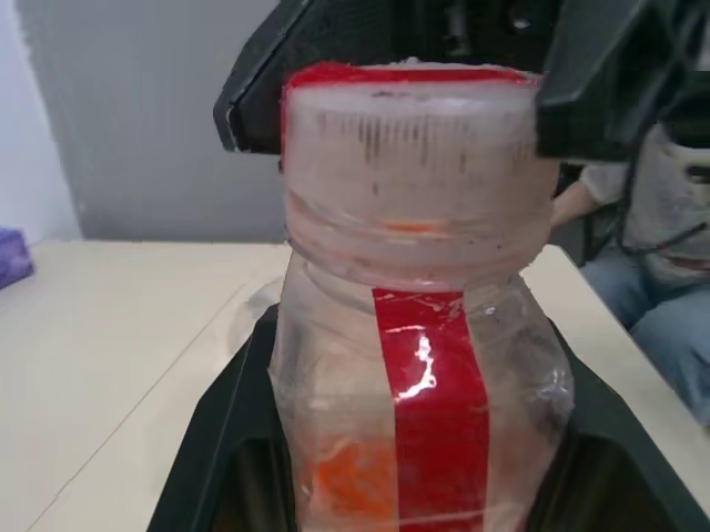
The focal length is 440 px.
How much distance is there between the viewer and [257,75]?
65 mm

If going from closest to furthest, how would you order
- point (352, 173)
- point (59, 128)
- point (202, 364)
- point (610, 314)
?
point (352, 173), point (202, 364), point (610, 314), point (59, 128)

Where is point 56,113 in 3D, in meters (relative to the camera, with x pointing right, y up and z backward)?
(-0.487, 0.253, -0.702)

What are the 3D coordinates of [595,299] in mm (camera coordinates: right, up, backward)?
(307, -40, -559)

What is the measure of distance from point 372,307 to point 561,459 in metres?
0.03

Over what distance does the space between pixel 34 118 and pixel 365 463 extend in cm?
86.3

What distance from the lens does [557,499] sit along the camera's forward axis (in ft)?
0.20

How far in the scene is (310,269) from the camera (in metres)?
0.06

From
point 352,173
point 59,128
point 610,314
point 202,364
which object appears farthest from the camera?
point 59,128

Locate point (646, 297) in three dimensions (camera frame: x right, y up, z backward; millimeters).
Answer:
(601, -60, -898)

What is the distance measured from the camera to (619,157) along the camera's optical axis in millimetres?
58

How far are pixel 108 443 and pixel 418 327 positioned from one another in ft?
1.04

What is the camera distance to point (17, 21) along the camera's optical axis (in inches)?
25.45

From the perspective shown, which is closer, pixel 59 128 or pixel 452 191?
pixel 452 191

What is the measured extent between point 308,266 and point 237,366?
22mm

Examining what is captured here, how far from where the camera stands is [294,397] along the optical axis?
2.37 inches

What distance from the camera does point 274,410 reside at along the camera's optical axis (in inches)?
2.39

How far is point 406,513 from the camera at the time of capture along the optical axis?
60 millimetres

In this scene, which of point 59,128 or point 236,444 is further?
point 59,128

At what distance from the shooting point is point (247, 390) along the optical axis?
64 millimetres

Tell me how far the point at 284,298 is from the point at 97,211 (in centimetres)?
83.5

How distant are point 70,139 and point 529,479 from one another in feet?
2.82

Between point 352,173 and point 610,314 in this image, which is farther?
point 610,314
